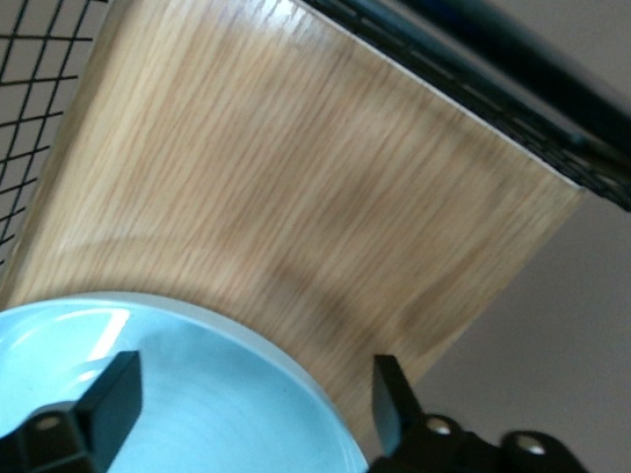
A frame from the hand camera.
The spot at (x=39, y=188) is 0.000 metres above the shelf.
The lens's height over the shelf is 0.144 metres.
